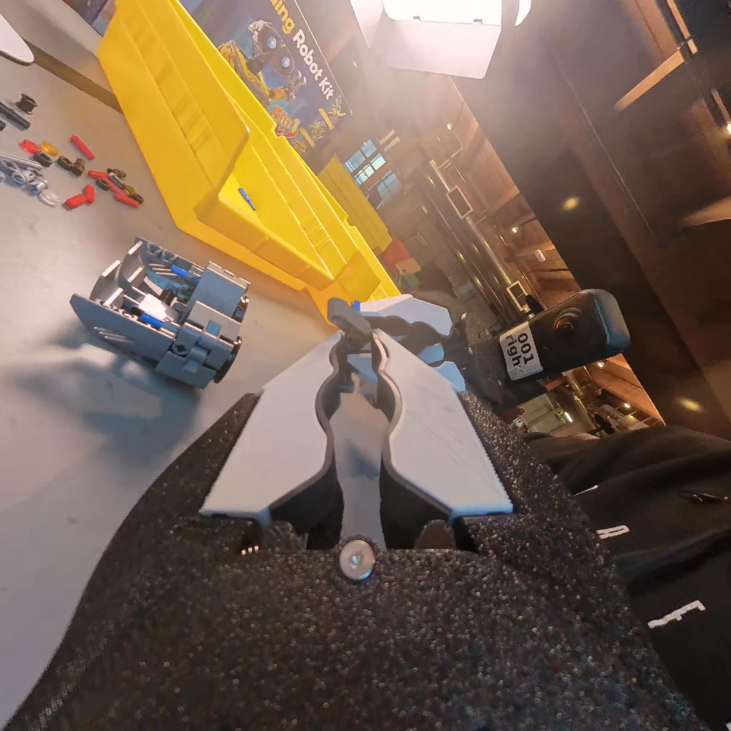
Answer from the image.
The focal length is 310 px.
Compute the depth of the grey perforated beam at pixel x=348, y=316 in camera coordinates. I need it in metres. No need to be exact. 0.13 metres
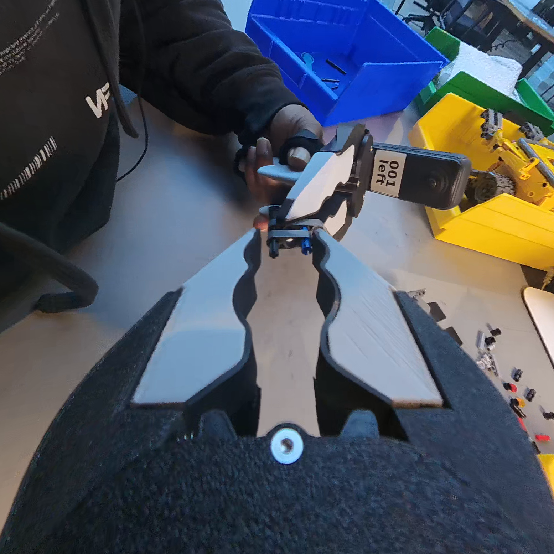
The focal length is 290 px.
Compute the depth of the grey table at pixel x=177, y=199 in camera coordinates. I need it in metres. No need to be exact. 0.28 metres
